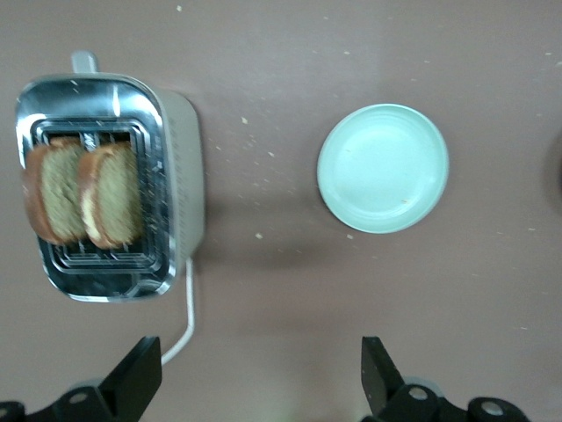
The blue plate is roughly 200 mm across.
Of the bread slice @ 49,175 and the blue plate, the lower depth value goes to the bread slice.
